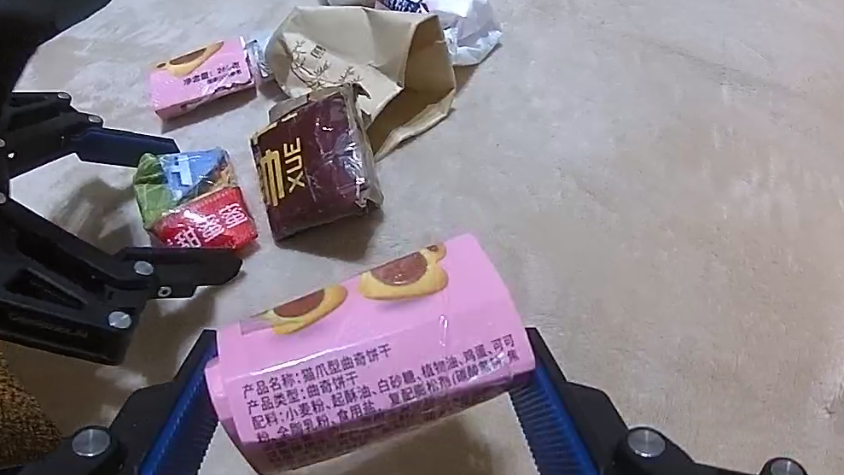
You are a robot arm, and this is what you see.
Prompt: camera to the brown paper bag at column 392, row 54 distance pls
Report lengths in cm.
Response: About 23.6 cm.

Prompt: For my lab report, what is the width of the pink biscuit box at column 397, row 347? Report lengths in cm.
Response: About 3.3 cm.

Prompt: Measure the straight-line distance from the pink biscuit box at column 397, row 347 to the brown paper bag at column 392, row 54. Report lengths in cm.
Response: About 17.0 cm.

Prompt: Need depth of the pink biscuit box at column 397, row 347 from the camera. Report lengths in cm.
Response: About 9.9 cm.

